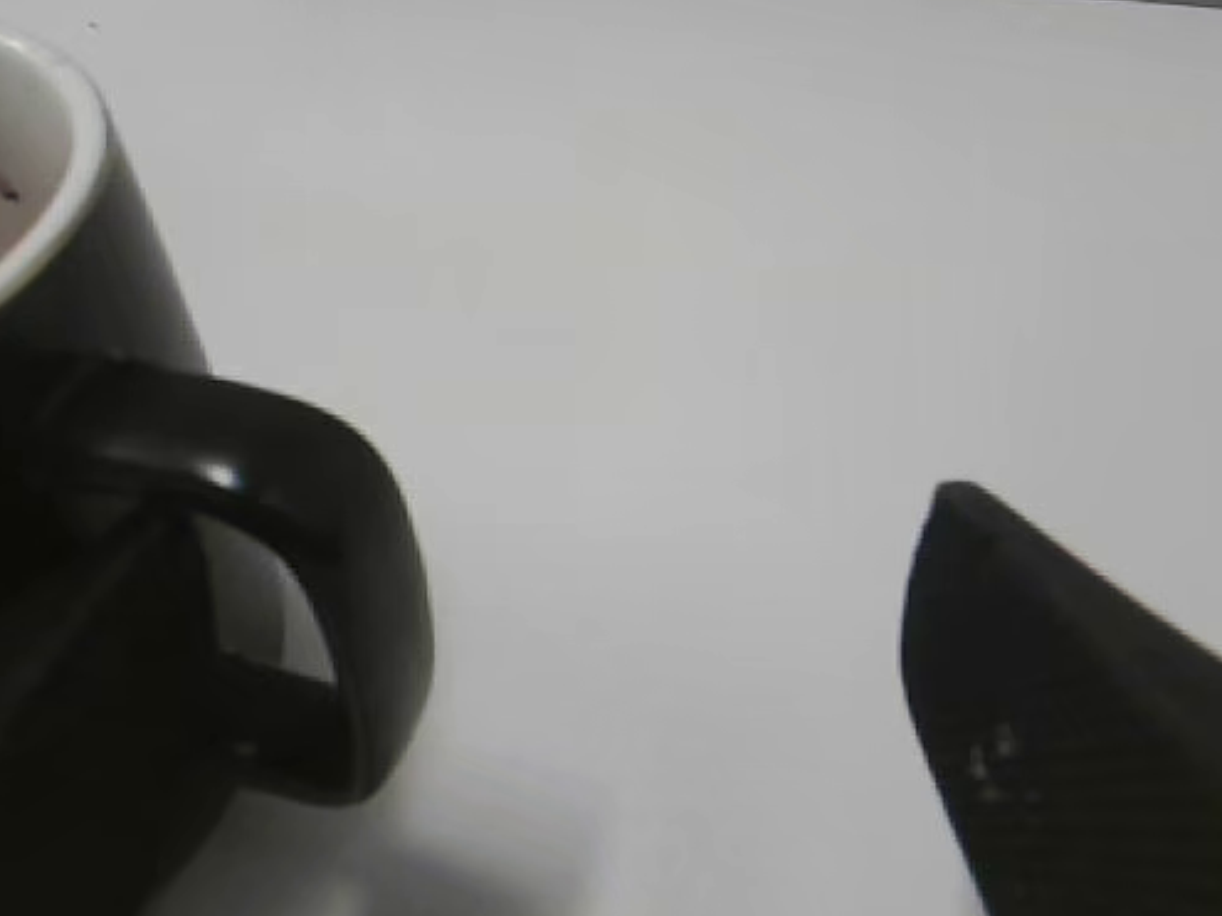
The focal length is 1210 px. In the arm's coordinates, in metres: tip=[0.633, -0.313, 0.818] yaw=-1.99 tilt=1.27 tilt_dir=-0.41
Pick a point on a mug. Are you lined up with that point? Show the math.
Mug: pixel (23, 717)
Where the gripper would land if lowered vertically: (579, 844)
Gap right in the picture: about -0.037 m
Gap up in the picture: about -0.028 m (as if seen from straight overhead; perspective puts the point's pixel above the landing spot)
Picture right, in the arm's axes = (cos(yaw), sin(yaw)) = (cos(-1.99), sin(-1.99)) = (-0.407, -0.913)
Picture up, in the arm's axes = (-sin(yaw), cos(yaw)) = (0.913, -0.407)
Move = gap right * picture right + gap up * picture up = -0.037 * (-0.407, -0.913) + (-0.028) * (0.913, -0.407) = (-0.011, 0.045) m
Target = tip + move = (0.633, -0.313) + (-0.011, 0.045) = (0.622, -0.268) m
Distance to move = sqrt((-0.011)^2 + 0.045^2) = 0.046 m
Lined up (within 0.02 m)? 0.046 >= 0.02, so no
